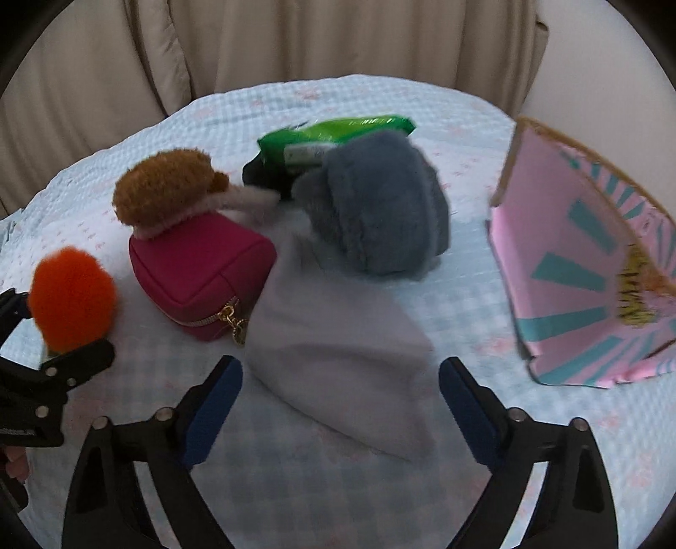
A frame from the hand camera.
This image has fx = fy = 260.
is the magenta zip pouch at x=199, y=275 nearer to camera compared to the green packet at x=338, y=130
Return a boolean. true
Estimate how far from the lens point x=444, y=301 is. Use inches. 6.1 in.
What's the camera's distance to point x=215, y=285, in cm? 12.9 cm or so.
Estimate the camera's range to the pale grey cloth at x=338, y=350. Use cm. I'd say 13.7 cm.
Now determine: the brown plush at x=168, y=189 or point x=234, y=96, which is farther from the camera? Looks like point x=234, y=96.
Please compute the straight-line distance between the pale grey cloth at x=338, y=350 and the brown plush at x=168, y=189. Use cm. It's about 13.3 cm.
